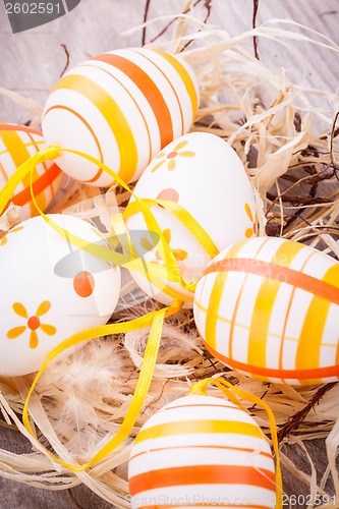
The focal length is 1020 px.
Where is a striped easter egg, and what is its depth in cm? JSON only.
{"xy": [120, 111], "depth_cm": 34.3}
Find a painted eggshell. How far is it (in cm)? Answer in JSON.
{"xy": [201, 198], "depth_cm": 32.9}
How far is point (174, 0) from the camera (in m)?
0.434
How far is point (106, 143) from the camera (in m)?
0.343
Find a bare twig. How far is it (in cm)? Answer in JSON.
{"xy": [303, 412], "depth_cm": 33.2}
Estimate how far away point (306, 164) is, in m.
0.383
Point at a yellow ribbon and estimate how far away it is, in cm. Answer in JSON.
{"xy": [138, 388], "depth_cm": 32.5}
